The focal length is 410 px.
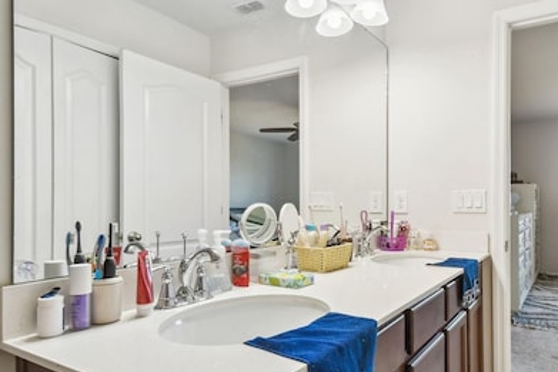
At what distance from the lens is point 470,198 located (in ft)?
6.35

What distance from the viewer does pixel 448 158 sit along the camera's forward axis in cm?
203

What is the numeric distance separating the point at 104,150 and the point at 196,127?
1.05 ft

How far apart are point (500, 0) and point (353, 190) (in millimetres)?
1186

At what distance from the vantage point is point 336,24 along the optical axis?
1.94 metres

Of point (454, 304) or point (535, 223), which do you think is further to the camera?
point (535, 223)

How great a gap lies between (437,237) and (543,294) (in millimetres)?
3509

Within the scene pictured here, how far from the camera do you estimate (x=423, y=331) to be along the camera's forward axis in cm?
118

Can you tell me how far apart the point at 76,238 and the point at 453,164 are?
5.60ft

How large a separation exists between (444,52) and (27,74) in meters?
1.85

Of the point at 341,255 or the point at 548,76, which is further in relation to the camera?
the point at 548,76

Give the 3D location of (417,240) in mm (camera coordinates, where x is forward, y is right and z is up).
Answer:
(2095, 752, -292)

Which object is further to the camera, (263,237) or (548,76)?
(548,76)

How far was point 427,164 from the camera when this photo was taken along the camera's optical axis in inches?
82.9

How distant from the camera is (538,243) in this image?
18.1 ft

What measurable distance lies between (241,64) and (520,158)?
571cm

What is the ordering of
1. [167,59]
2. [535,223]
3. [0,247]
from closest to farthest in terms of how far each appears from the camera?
[0,247]
[167,59]
[535,223]

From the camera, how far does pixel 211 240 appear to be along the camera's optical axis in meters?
1.35

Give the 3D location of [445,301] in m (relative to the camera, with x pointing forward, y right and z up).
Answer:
(1.37, 0.60, -0.41)

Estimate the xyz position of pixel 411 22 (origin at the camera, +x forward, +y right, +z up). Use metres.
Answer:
(2.20, 0.74, 0.91)

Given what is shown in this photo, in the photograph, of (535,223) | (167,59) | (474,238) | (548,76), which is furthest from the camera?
(535,223)

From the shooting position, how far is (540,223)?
5568 mm

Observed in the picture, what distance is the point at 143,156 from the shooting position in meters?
1.20
